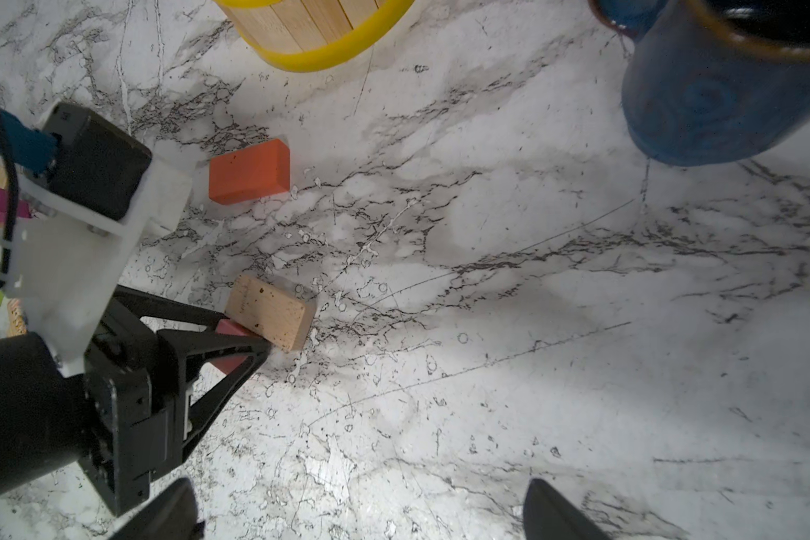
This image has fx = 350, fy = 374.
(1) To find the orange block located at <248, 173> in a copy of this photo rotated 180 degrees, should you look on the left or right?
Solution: right
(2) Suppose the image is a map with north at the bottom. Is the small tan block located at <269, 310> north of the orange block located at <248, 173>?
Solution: yes
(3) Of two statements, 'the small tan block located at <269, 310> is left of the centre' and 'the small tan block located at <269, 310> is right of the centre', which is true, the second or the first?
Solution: the first
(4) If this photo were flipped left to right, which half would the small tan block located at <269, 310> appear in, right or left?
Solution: right
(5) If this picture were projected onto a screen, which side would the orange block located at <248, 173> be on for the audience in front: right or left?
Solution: left
